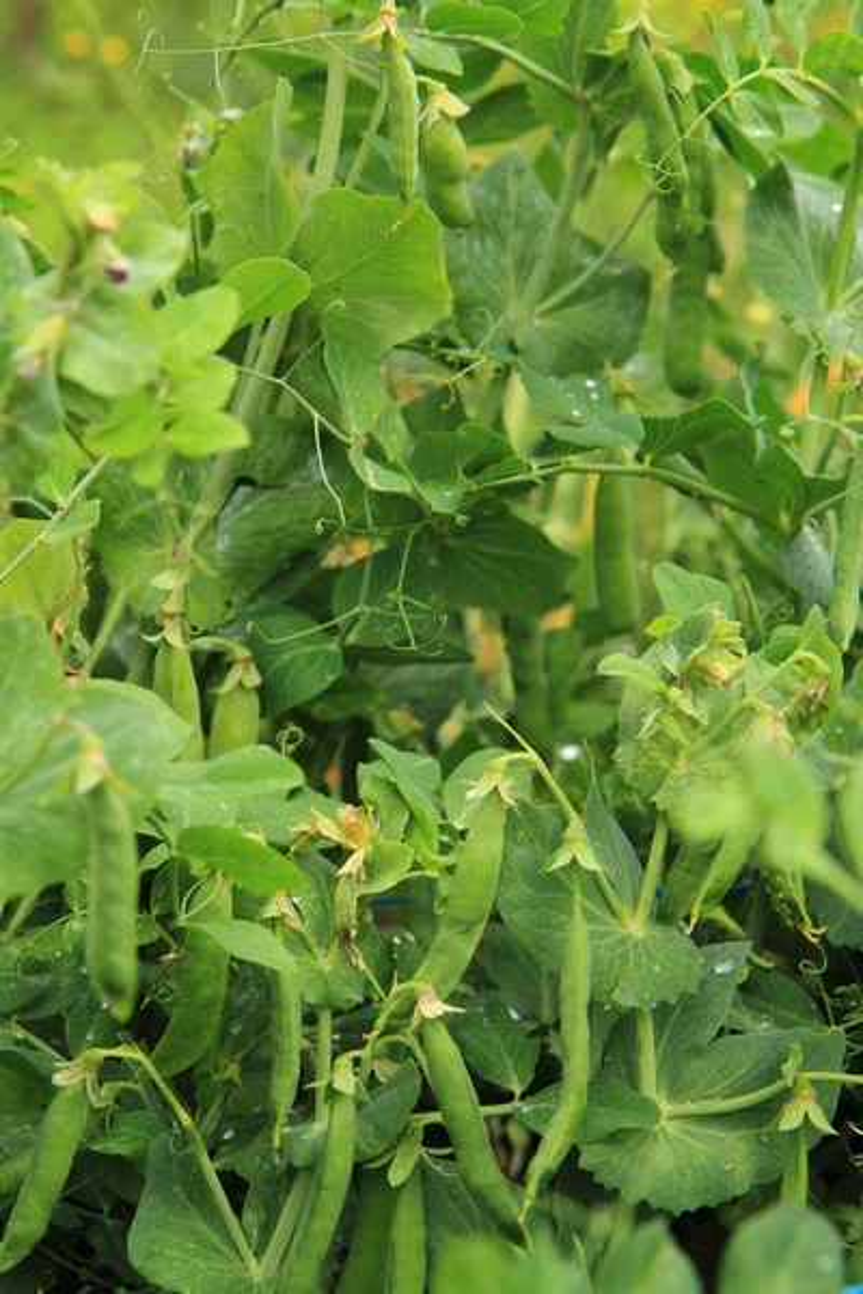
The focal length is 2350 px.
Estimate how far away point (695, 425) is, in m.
0.570
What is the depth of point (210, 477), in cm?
58.6
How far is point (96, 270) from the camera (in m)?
0.408
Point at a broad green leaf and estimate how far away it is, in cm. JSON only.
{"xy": [510, 270], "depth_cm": 63.4}
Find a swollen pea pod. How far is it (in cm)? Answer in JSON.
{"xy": [570, 1051], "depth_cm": 48.1}
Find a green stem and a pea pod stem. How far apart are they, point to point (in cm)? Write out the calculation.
Green stem: at (635, 473), depth ≈ 58.4 cm
Pea pod stem: at (652, 870), depth ≈ 51.0 cm
Offset across the image ≈ 9.2 cm
Depth offset = 58.4 − 51.0 = 7.4 cm
Distance = √(offset across the image² + depth offset²) = √(9.2² + 7.4²) = 11.8 cm
